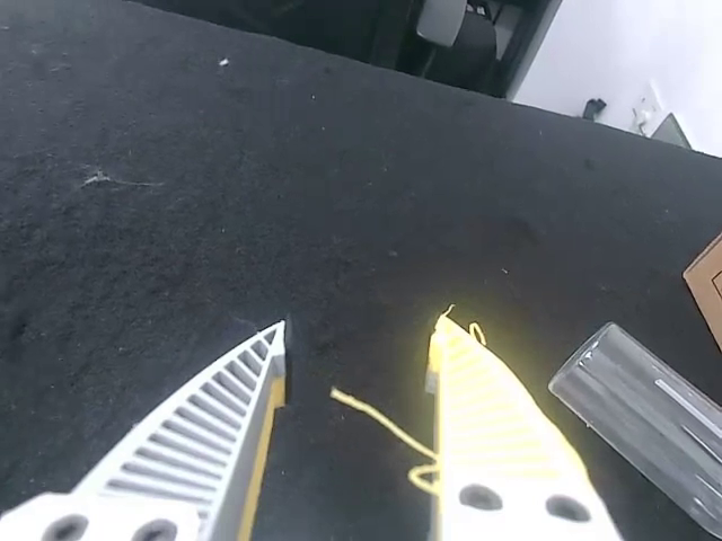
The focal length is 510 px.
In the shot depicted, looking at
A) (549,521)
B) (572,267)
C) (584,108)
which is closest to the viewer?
(549,521)

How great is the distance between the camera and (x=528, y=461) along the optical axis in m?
0.086

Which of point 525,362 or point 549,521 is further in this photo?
point 525,362

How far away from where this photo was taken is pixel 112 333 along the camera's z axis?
0.218 metres

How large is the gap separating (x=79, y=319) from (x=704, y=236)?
39.2 cm

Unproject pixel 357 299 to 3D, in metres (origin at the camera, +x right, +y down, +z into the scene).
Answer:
(0.006, 0.018, 0.258)

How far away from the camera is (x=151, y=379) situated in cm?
20.8

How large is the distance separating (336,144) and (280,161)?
0.045m

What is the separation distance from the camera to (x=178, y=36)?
1.268ft

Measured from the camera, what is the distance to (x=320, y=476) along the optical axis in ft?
0.652

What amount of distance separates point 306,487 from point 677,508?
6.29 inches

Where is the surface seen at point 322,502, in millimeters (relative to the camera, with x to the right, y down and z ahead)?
(-9, 90, 193)

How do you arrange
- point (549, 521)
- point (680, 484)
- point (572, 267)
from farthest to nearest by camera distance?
point (572, 267)
point (680, 484)
point (549, 521)

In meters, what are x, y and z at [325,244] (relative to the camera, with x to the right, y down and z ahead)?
(-0.011, -0.011, 0.278)

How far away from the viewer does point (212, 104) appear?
1.114 feet

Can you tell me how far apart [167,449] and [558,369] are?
21.5 centimetres

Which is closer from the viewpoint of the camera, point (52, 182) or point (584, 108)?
point (52, 182)

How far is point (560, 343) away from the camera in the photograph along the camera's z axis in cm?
26.6

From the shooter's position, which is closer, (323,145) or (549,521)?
(549,521)

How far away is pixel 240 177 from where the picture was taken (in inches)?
11.76

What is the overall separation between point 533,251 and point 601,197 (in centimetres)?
9.6

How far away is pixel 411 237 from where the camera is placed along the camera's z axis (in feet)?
0.970

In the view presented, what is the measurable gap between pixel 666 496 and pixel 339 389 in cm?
14.9
